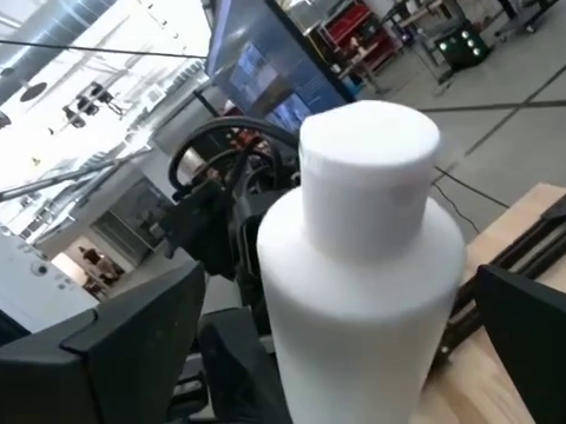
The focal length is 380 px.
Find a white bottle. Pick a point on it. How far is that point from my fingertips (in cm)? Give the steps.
Where the fingertips would meet: at (343, 279), depth: about 10.9 cm
White bottle: at (361, 247), depth: about 7.3 cm
Ahead = object depth - fingertip depth = 7.3 - 10.9 = -3.6 cm
Right of the fingertips: about 0.0 cm
Down from the fingertips: about -1.2 cm
Distance = sqrt(ahead^2 + right^2 + down^2) = sqrt((-3.6)^2 + 0.0^2 + (-1.2)^2) = 3.8 cm
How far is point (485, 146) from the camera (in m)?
2.852
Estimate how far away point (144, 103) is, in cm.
435.6
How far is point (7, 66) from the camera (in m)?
2.793
